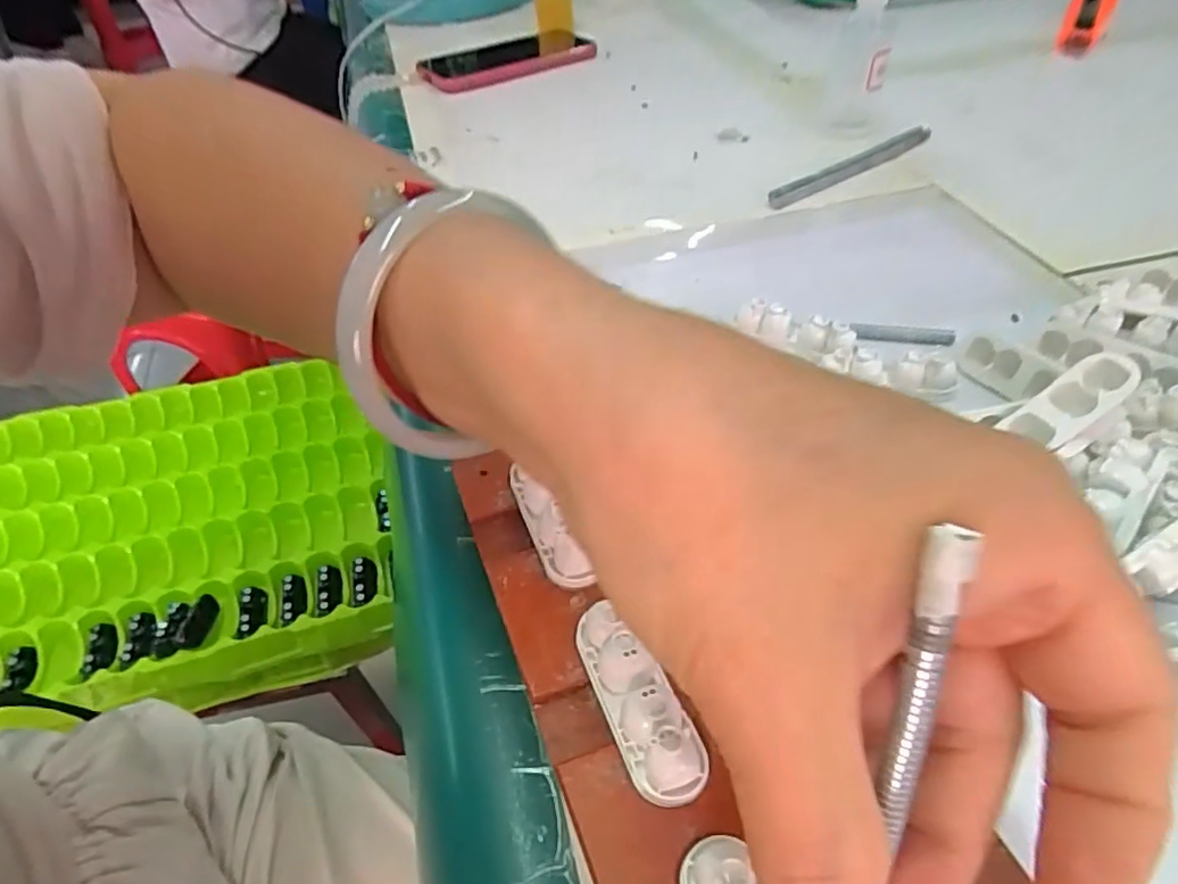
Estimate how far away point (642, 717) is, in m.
0.177
